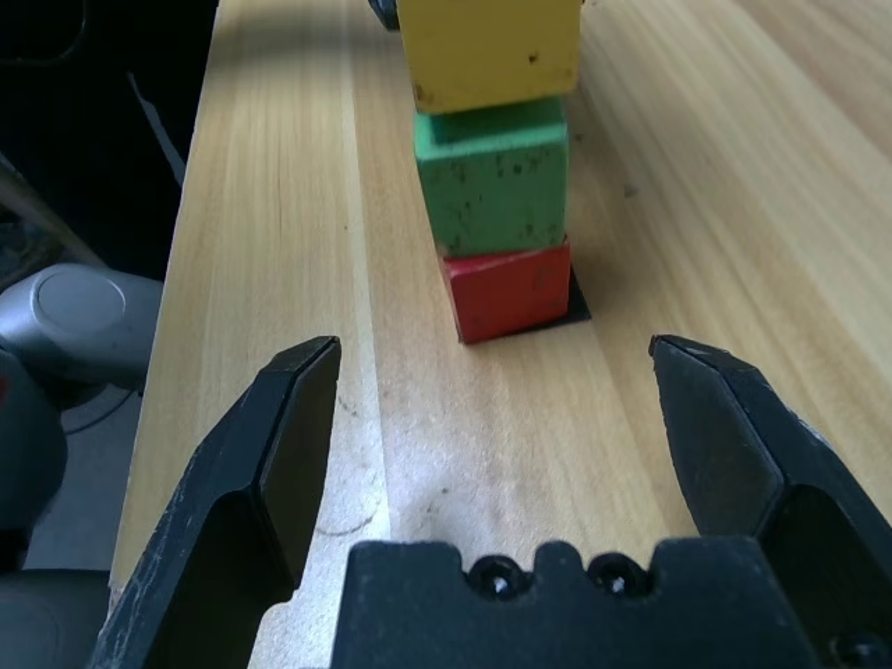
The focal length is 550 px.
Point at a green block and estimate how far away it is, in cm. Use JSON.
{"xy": [491, 163], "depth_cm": 14.3}
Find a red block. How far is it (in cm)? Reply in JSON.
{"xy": [503, 293], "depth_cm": 18.2}
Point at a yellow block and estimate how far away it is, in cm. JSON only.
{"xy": [478, 55], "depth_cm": 12.8}
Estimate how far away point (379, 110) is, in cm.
28.9
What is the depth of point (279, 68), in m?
0.326
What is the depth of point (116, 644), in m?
0.061
